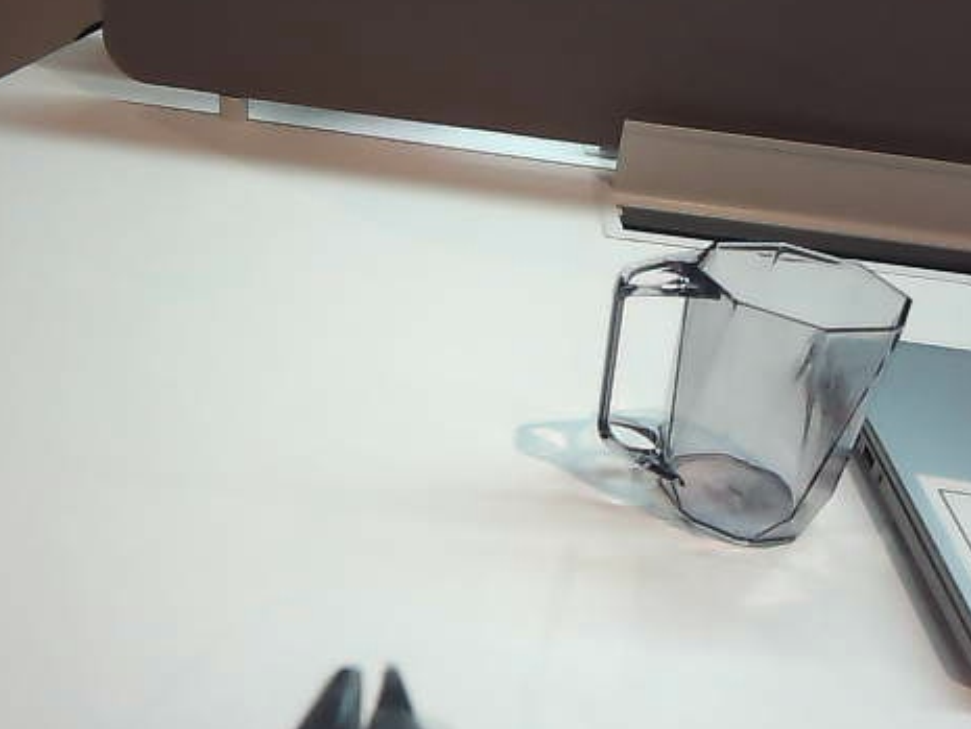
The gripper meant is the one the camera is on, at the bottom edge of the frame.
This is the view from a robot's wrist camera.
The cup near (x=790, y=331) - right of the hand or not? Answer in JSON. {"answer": true}
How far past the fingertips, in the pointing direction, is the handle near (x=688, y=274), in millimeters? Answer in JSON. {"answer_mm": 262}
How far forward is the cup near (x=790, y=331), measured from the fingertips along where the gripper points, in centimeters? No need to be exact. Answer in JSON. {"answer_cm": 22}
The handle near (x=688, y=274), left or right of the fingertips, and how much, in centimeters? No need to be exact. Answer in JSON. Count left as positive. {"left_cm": -9}
